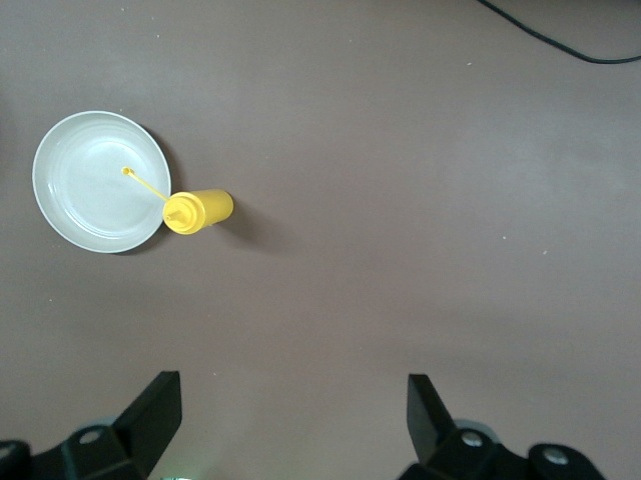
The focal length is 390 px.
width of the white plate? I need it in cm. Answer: Somewhere near 17.9 cm.
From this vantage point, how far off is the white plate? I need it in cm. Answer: Somewhere near 56.1 cm.
